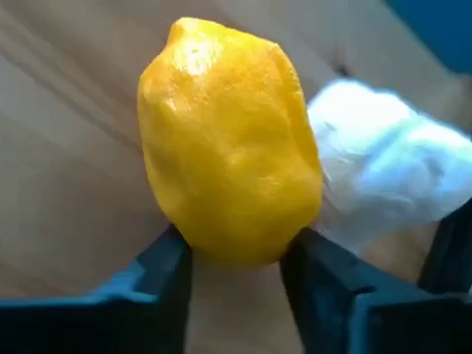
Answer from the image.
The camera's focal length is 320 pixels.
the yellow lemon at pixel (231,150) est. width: 4.4 centimeters
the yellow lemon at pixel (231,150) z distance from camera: 7.3 centimeters
